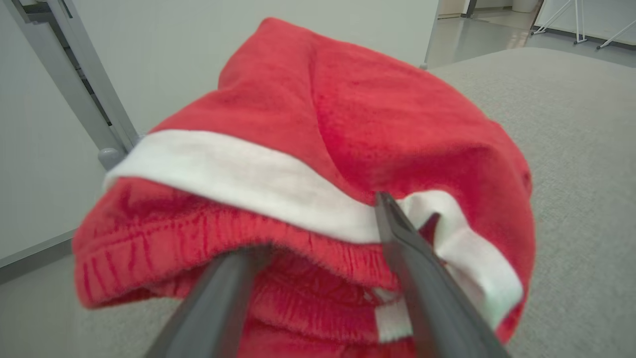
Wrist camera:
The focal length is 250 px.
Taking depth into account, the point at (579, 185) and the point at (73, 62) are twenty-eight inches apart.
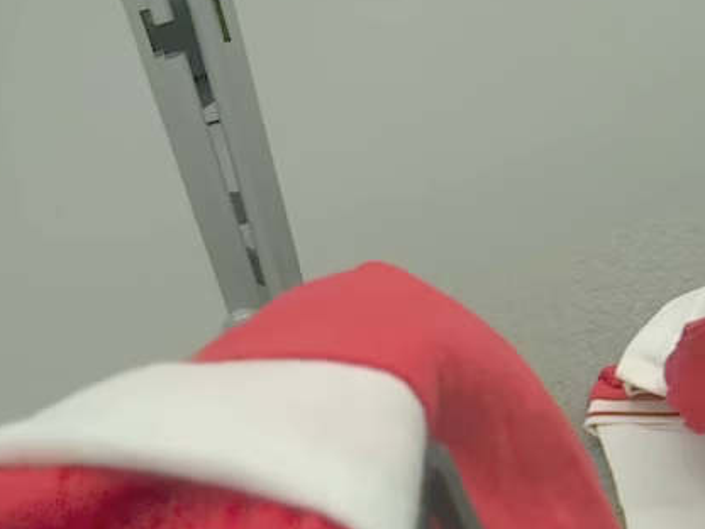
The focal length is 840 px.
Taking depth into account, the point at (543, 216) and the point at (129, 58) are sixteen inches apart.
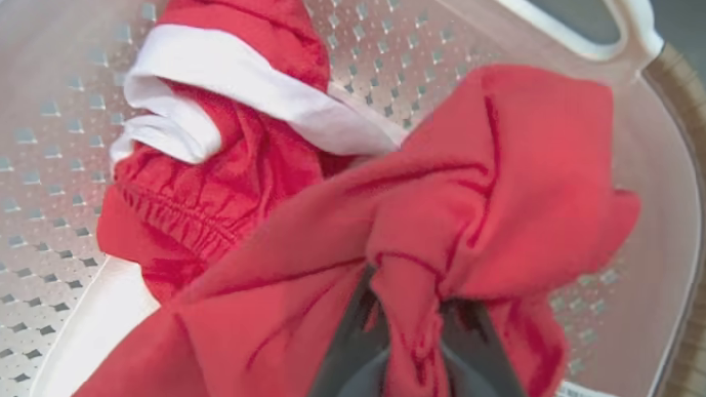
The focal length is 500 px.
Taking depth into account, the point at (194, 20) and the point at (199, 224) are three inches apart.
